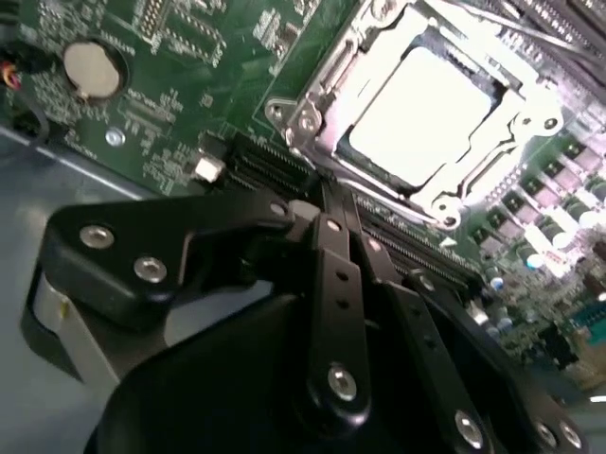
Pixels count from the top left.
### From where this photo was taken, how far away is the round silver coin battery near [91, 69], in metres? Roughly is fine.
0.14 m

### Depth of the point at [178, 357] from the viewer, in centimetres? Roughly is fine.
6 cm

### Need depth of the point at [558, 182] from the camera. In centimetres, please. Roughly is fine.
16 cm

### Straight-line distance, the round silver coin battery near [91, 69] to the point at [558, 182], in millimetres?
193 mm

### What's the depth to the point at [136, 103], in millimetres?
152 mm

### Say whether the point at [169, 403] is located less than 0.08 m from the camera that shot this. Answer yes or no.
Yes

